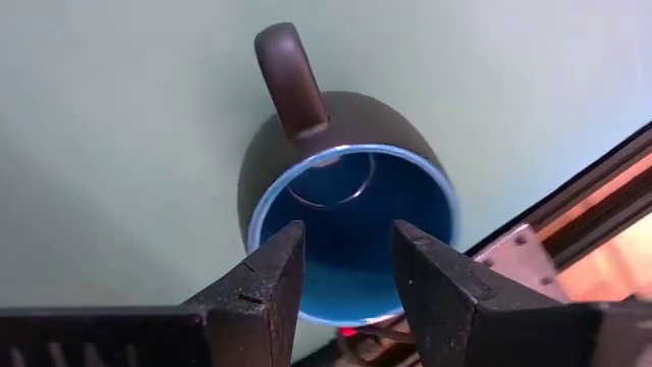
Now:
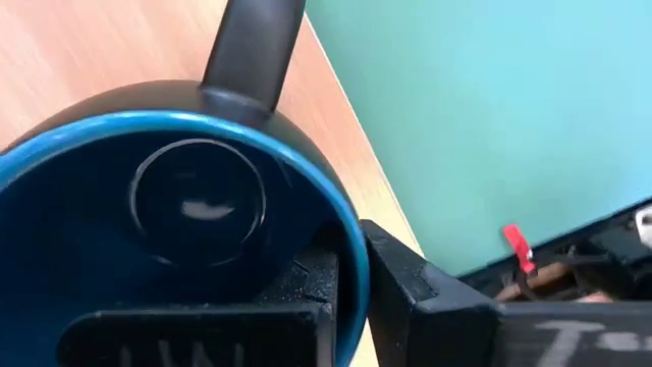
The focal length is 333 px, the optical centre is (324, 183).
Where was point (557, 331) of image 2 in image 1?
on the gripper
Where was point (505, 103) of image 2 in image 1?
hidden
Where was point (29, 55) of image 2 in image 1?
out of view
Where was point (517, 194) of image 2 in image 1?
hidden
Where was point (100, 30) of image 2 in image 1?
out of view
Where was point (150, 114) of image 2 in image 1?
moved
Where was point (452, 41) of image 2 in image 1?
[181, 114]
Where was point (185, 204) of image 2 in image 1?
out of view
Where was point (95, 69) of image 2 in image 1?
out of view
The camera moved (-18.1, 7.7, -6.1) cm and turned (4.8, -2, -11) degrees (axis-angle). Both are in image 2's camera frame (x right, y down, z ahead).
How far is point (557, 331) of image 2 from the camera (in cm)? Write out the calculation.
Match in image 1: it moves with the camera, so can't triangulate
Depth by eye ≈ 3.5 cm
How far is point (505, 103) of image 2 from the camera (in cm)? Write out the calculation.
Match in image 1: hidden, so can't triangulate
Depth by eye ≈ 29.2 cm
